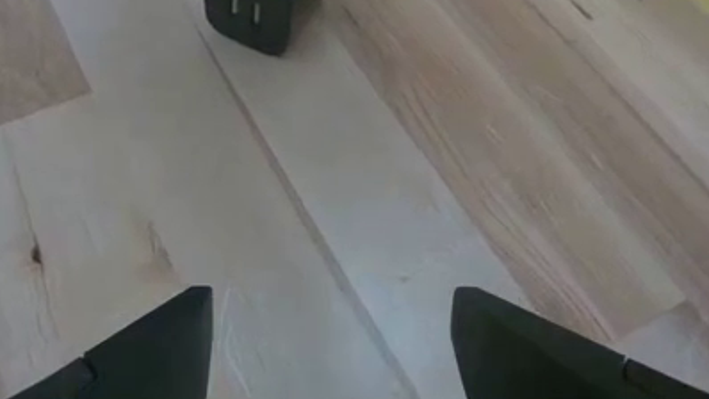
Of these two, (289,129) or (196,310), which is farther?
(289,129)

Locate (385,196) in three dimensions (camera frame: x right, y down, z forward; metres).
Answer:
(0.009, -0.001, 0.183)

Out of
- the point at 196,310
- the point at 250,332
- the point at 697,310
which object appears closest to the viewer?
the point at 196,310

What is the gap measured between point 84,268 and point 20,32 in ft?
0.311

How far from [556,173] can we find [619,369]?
129mm

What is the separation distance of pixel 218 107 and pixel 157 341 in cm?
12.4

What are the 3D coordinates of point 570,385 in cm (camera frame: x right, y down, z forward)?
(2.6, 2.3, 7.4)

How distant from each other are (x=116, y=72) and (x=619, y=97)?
0.579 feet

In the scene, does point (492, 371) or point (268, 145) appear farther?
point (268, 145)

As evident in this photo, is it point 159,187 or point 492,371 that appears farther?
point 159,187

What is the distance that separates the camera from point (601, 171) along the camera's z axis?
0.659ft

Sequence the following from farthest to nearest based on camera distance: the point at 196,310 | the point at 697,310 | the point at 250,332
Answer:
the point at 697,310, the point at 250,332, the point at 196,310

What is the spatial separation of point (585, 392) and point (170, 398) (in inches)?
2.06

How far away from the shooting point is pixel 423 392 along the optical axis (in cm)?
15.7

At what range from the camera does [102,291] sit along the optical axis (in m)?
0.154

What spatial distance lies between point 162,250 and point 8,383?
53 mm

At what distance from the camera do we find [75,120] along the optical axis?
17.8 cm

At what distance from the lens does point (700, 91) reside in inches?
8.86

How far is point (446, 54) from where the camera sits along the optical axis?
0.705ft

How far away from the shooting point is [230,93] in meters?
0.192

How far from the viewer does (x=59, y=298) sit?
15.1cm

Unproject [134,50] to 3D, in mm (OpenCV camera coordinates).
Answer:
(-77, -52, 194)

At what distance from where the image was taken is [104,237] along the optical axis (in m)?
0.161
